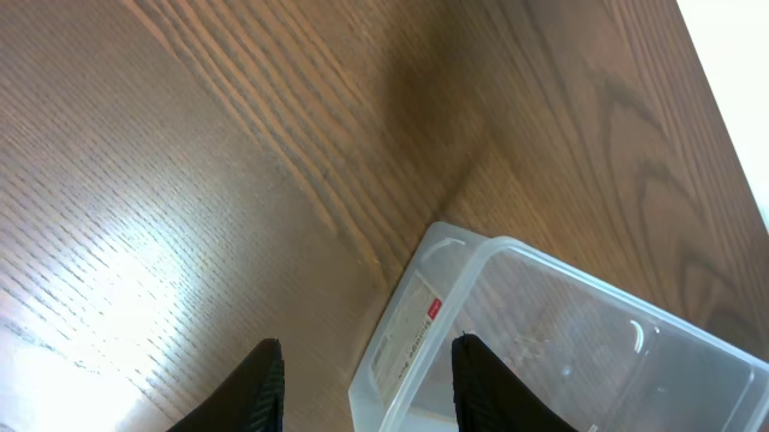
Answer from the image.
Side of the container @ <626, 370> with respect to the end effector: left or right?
Right
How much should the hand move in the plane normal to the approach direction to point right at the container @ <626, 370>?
0.252 m to the right, 0.251 m down
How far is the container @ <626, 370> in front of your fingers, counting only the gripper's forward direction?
0.224 m
